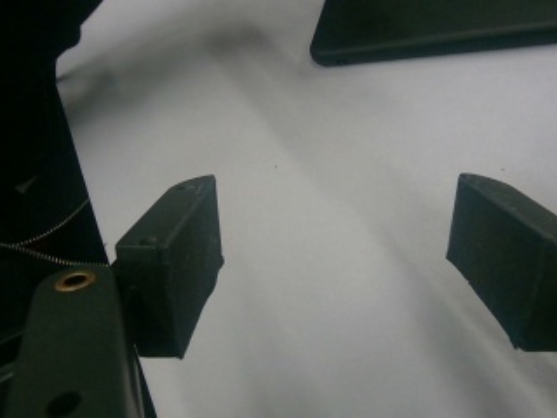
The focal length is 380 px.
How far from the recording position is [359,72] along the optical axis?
217 millimetres

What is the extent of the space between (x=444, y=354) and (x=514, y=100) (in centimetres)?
12.0

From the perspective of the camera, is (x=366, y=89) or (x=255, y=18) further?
(x=255, y=18)

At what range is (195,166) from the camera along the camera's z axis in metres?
0.24

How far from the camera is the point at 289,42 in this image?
25.7cm

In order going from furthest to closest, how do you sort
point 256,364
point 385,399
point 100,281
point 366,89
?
point 366,89 > point 256,364 > point 385,399 > point 100,281

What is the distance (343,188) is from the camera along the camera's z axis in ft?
0.61

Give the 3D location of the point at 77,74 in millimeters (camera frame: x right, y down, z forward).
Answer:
(-190, -128, 374)

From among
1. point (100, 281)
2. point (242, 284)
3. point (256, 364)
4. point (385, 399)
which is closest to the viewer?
point (100, 281)

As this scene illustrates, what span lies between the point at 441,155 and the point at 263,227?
9.4cm

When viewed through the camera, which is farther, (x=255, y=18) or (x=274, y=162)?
(x=255, y=18)

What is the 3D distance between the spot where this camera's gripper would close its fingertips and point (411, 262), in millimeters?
60

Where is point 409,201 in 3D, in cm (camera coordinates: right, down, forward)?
(6.0, -0.4, 16.8)

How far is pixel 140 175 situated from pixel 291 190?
0.385 feet

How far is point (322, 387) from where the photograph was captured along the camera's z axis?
149mm

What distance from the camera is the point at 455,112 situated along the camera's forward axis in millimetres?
177

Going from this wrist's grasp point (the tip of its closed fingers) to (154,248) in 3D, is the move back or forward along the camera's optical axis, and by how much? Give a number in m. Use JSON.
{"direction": "back", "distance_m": 0.042}

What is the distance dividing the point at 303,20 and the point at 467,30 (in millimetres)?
118

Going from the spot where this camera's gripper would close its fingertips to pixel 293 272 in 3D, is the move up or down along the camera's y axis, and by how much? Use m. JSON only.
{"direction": "down", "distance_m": 0.023}

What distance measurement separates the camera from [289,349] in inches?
6.37

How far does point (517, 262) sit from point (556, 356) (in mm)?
73

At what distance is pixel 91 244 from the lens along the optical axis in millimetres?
271

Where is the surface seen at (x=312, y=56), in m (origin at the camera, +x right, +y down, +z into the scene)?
(0.021, -0.094, 0.233)

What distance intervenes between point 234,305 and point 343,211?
0.07m

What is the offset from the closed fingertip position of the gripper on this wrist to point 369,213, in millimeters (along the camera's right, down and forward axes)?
(25, -4, 62)

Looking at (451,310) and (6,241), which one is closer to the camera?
(451,310)

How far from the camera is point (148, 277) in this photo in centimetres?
7.2
